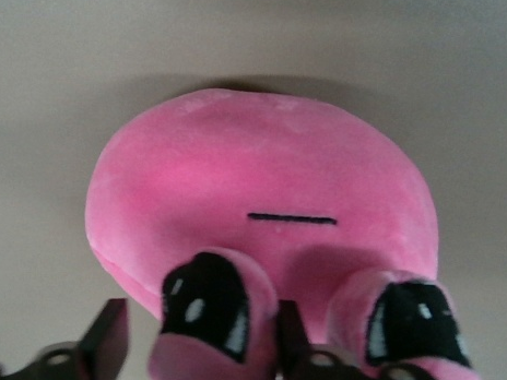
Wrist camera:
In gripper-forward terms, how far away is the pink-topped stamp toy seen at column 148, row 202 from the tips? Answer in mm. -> Can't see any pink-topped stamp toy
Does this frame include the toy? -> Yes
